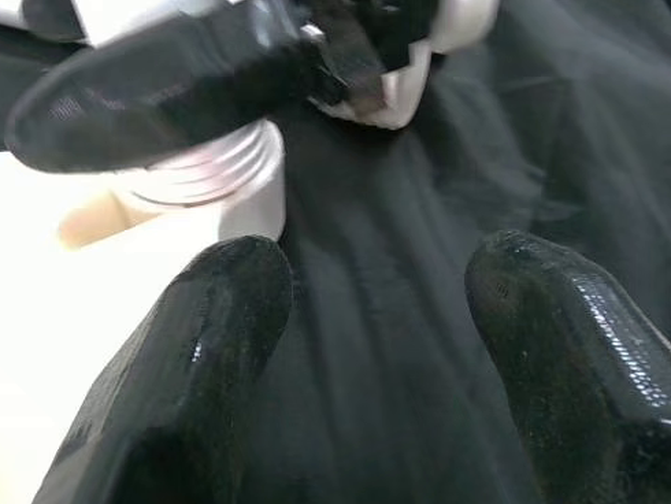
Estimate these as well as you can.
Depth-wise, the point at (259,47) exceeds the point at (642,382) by 5cm.
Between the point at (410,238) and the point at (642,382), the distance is 15cm.
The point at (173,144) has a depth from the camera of 12cm.
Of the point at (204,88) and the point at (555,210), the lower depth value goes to the point at (204,88).
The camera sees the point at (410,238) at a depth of 21cm.
